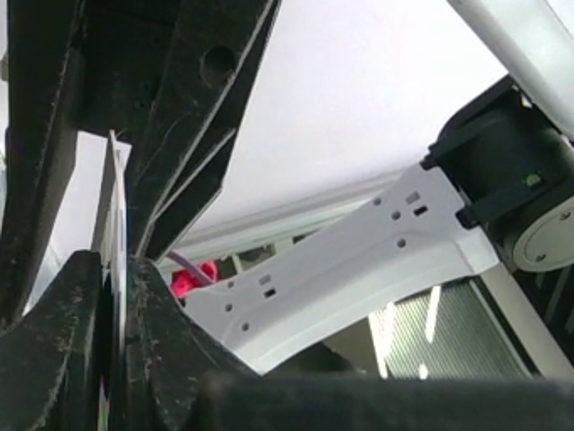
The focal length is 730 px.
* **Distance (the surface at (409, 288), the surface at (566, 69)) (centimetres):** 15.9
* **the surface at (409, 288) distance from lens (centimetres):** 47.3
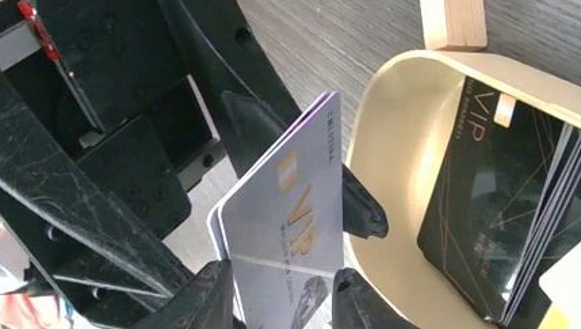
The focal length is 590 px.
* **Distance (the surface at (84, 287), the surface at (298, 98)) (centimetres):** 19.7
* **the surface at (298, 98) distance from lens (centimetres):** 36.2
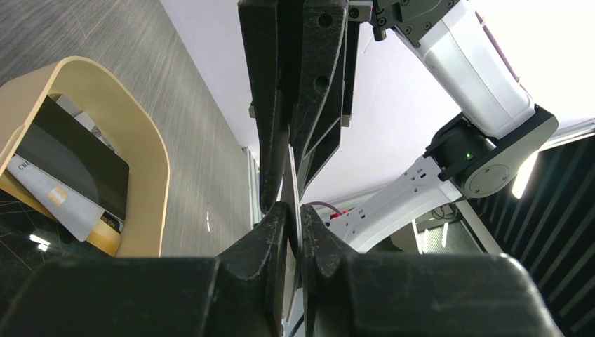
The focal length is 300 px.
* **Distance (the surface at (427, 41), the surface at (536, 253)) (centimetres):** 410.4
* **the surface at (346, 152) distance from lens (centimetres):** 76.6
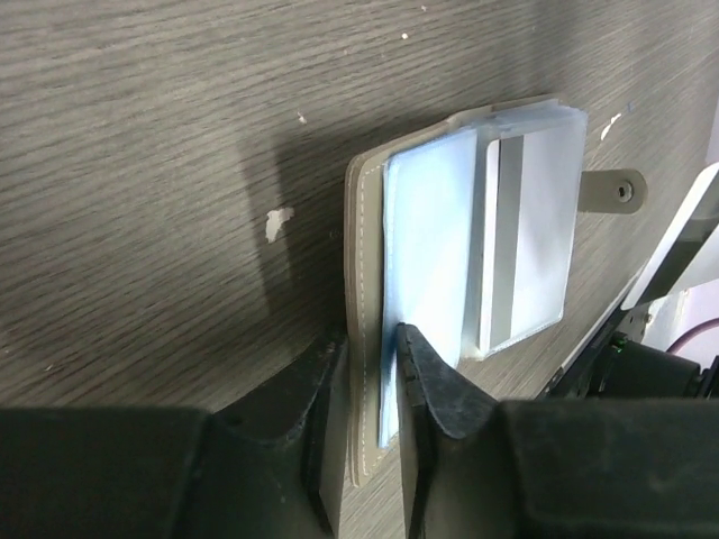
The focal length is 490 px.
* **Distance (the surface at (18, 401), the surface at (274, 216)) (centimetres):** 6.7
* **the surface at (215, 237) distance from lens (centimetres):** 11.7
